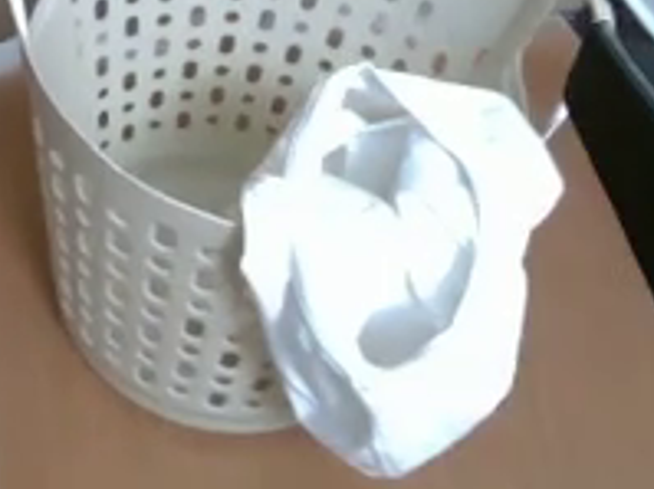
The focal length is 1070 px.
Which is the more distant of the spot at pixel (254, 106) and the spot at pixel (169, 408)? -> The spot at pixel (254, 106).
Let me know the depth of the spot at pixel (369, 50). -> 1027 millimeters.
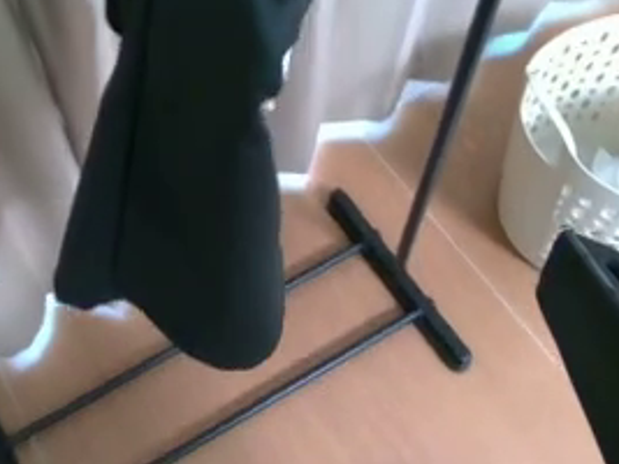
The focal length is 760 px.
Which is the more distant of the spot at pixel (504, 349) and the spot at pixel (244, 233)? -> The spot at pixel (504, 349).
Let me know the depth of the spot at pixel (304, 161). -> 1469 millimeters.
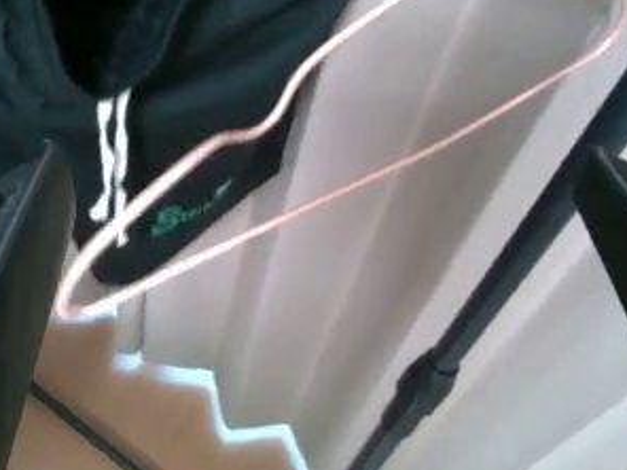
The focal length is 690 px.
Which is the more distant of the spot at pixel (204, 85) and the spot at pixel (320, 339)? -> The spot at pixel (320, 339).
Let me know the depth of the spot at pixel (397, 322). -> 920 millimeters.
